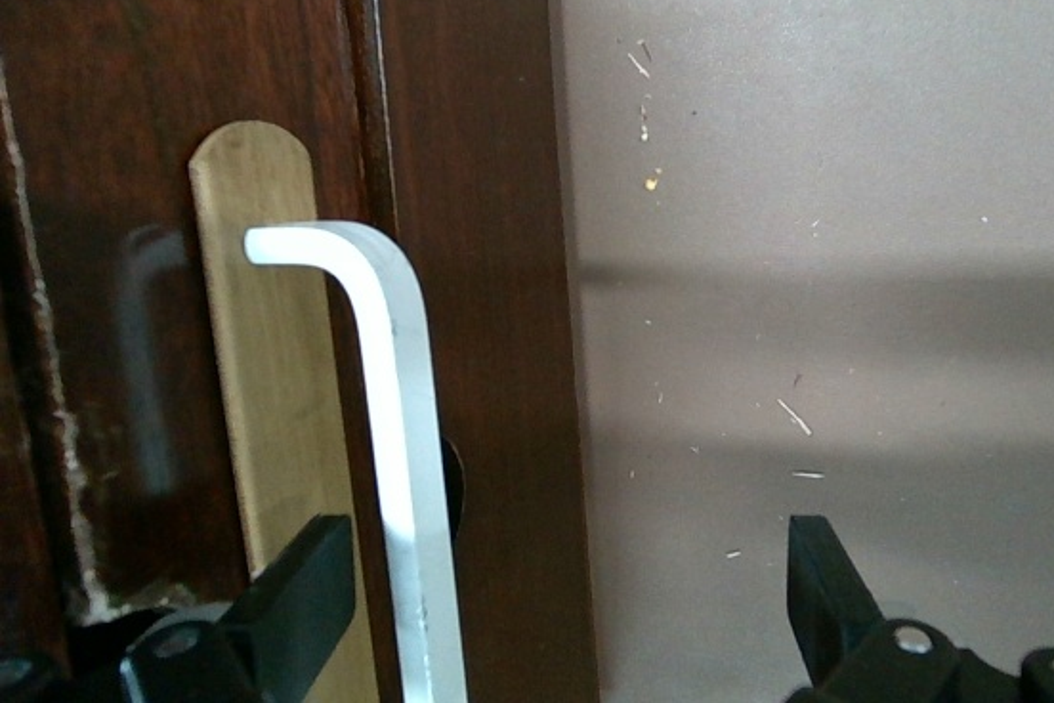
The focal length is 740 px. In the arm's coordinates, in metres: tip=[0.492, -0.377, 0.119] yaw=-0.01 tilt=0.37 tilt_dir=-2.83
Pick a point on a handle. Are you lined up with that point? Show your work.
Handle: pixel (396, 415)
Spot straight below the gripper: (705, 351)
Gap right in the image ≈ -0.023 m
Gap up in the image ≈ 0.036 m (measured parallel to the ground, though from here the point appears below the landing spot)
Image right, in the arm's axes = (cos(yaw), sin(yaw)) = (cos(-0.01), sin(-0.01)) = (1.000, -0.010)
Image up, in the arm's axes = (-sin(yaw), cos(yaw)) = (0.010, 1.000)
Move = gap right × image right + gap up × image up = -0.023 × (1.000, -0.010) + 0.036 × (0.010, 1.000) = (-0.023, 0.036) m
Goal = tip + move = (0.492, -0.377) + (-0.023, 0.036) = (0.469, -0.341) m
Distance to move = √((-0.023)² + 0.036²) = 0.043 m
Lined up (within 0.02 m)? 0.043 ≥ 0.02, so no
